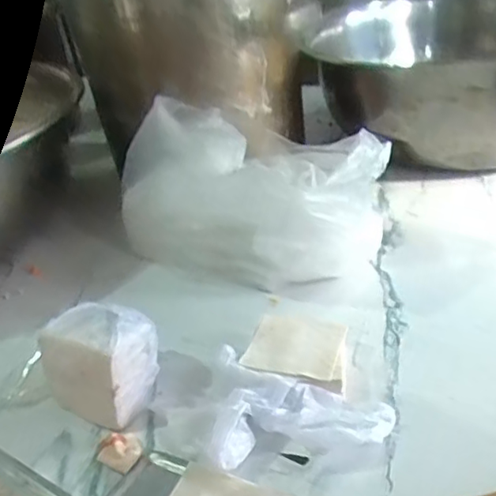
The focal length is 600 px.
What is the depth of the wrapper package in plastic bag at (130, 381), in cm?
49.9
